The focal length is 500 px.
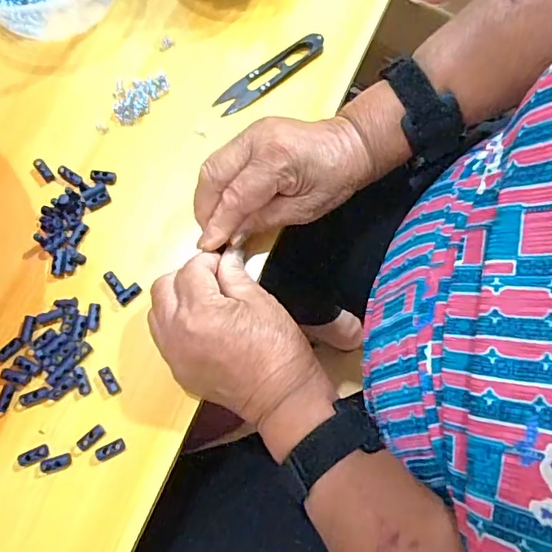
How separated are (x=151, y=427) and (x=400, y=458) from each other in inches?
6.50

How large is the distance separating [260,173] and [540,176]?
0.526 feet

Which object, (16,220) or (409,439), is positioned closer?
(409,439)

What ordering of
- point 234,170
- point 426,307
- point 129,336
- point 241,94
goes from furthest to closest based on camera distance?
point 241,94 → point 129,336 → point 234,170 → point 426,307

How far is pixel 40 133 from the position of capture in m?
0.392

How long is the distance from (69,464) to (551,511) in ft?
0.940

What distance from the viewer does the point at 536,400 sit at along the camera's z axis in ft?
0.596

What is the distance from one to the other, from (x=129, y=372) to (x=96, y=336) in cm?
3.5

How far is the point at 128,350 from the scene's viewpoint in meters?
0.350

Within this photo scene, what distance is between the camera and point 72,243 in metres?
0.367

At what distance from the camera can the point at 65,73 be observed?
404mm

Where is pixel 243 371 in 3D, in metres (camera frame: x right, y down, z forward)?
(-0.019, 0.057, 0.299)

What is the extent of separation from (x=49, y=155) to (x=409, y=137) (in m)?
0.270

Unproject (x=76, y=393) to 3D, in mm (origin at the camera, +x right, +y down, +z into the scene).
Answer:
(-137, 81, 342)

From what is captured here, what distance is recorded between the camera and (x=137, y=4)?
1.365 ft

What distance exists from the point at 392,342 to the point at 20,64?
1.204ft

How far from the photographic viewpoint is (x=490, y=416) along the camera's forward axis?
197 mm

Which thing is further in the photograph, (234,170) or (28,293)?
(28,293)

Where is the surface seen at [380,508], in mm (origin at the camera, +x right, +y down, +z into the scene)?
(53, 117, 252)

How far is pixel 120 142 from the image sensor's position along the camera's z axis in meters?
0.391

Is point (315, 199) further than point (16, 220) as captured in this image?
No

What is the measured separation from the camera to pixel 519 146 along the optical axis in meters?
0.209

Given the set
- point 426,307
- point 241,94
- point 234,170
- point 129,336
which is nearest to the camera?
point 426,307
